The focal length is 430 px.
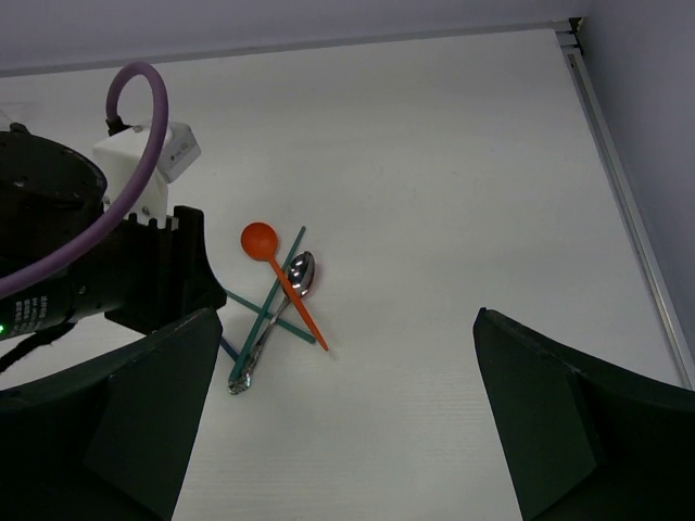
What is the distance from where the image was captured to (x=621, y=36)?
0.531 meters

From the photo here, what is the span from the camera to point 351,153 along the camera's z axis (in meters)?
0.542

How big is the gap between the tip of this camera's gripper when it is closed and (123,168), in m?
0.202

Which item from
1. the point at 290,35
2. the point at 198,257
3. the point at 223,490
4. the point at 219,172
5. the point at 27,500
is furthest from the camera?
the point at 290,35

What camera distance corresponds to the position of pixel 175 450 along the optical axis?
0.114 meters

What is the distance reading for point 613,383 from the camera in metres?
0.078

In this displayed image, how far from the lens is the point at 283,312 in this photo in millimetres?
462

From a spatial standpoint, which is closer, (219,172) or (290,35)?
(219,172)

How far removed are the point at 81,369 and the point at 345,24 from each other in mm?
655

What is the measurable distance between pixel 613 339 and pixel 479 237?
0.548 ft

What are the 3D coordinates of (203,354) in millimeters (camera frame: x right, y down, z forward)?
(-44, 30, 135)

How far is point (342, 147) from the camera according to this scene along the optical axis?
548 millimetres

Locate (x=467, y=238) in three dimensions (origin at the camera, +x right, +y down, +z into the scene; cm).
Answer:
(13.9, -2.3, 48.2)

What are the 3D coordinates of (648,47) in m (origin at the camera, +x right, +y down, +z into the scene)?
(0.349, -0.242, 0.484)

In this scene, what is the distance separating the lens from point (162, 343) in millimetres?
108

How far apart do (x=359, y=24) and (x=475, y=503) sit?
624mm

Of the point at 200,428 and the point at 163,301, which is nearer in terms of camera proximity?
the point at 163,301

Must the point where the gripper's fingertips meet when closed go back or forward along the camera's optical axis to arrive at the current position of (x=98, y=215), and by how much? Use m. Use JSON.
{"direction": "forward", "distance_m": 0.073}

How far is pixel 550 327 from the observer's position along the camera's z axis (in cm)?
43.4

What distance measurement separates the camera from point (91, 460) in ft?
0.256

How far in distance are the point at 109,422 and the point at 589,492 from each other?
0.300ft

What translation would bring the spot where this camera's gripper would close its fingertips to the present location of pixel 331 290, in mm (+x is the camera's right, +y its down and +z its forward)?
(-13, 14, 319)

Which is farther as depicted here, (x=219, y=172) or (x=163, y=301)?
(x=219, y=172)

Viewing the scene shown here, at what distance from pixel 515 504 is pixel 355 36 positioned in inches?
24.62

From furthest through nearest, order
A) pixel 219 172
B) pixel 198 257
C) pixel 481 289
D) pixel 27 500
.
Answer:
pixel 219 172, pixel 481 289, pixel 198 257, pixel 27 500

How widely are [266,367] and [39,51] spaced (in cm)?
62.6

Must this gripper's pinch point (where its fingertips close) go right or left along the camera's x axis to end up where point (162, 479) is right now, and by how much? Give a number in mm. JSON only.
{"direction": "left", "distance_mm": 46}
